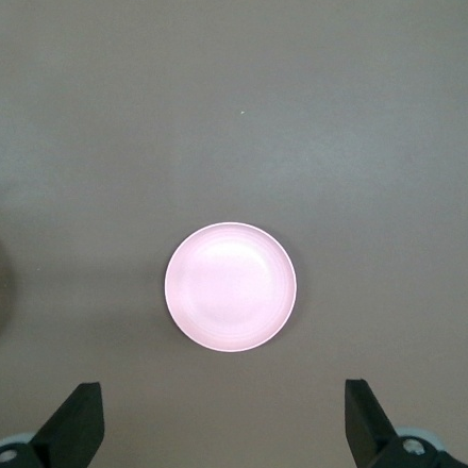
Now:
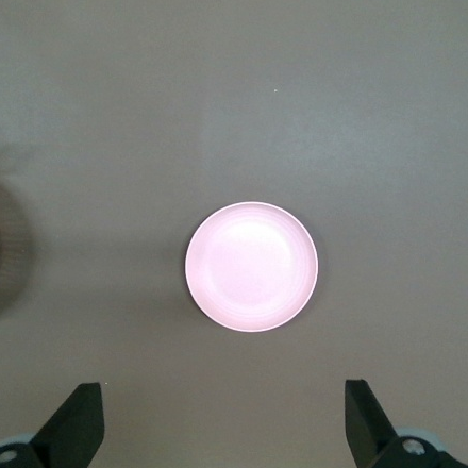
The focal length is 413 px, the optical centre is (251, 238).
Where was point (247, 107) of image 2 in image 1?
[215, 131]
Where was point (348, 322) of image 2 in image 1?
[332, 335]
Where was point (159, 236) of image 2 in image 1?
[137, 262]
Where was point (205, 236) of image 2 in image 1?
[183, 259]
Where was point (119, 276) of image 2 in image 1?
[101, 304]
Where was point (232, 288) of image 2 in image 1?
[213, 309]
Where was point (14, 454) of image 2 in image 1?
on the gripper
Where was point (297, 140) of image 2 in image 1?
[267, 159]
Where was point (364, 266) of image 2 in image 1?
[343, 278]
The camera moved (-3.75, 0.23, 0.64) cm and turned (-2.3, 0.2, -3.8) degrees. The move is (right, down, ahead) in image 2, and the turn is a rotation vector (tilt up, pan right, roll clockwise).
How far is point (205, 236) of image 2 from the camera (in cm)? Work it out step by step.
Same point in image 1: (183, 259)
Lens distortion: small
Without the rotation = (183, 259) rotated by (2.3, -0.2, 3.8) degrees = (181, 238)
Shift in x = 181 - 205 = -24 px
Pixels from centre = 181 - 251 = -70 px
Depth = (focal length * move right - pixels from centre * move ahead) / shift = (413 * (-3.75) - (-70) * 0.64) / (-24) = (-1548.75 - (-44.8)) / (-24) = -1503.95 / (-24) = 62.7 cm
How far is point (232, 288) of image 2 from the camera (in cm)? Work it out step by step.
Same point in image 1: (213, 309)
Lens distortion: small
Without the rotation = (213, 309) rotated by (2.3, -0.2, 3.8) degrees = (208, 289)
Shift in x = 208 - 232 = -24 px
Pixels from centre = 208 - 251 = -43 px
Depth = (focal length * move right - pixels from centre * move ahead) / shift = (413 * (-3.75) - (-43) * 0.64) / (-24) = (-1548.75 - (-27.52)) / (-24) = -1521.23 / (-24) = 63.4 cm
